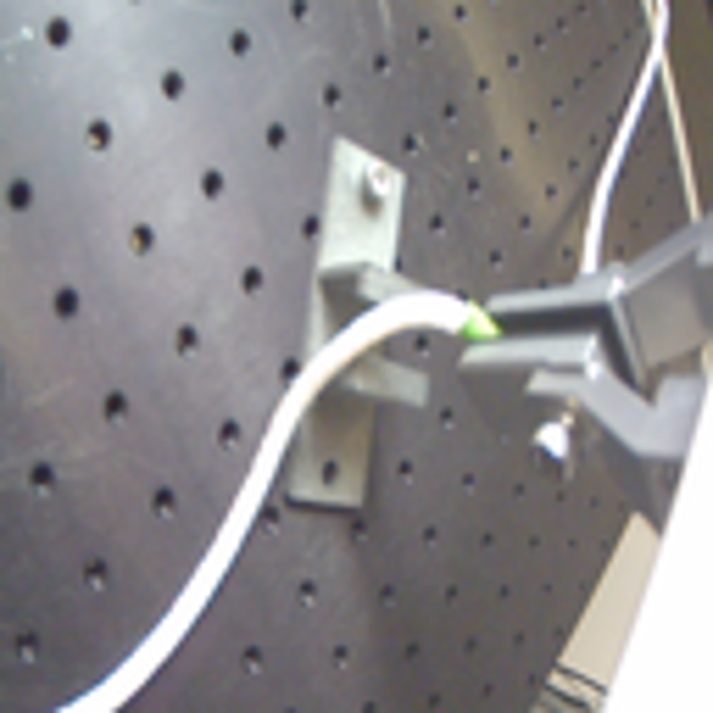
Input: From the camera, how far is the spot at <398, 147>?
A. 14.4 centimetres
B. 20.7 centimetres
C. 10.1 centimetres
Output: B
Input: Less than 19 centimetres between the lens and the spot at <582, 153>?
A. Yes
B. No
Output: B
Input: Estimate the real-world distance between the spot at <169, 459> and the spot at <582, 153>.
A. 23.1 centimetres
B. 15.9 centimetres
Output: A
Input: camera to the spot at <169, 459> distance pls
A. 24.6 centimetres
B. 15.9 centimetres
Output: B
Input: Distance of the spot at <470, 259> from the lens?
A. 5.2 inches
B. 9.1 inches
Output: B
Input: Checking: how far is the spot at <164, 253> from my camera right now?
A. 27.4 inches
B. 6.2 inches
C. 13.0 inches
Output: B
